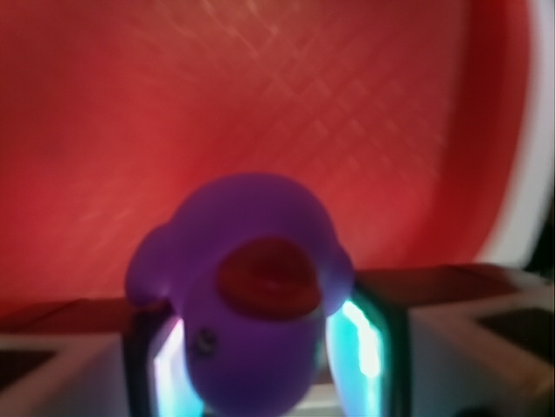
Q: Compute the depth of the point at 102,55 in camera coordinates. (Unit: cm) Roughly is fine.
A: About 8 cm.
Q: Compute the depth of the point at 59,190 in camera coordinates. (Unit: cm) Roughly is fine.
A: About 10 cm.
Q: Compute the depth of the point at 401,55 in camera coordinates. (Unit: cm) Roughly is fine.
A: About 9 cm.
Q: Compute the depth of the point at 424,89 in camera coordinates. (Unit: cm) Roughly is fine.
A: About 9 cm.
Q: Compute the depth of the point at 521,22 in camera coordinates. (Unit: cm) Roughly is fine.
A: About 8 cm.
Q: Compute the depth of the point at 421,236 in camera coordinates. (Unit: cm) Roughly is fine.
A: About 11 cm.
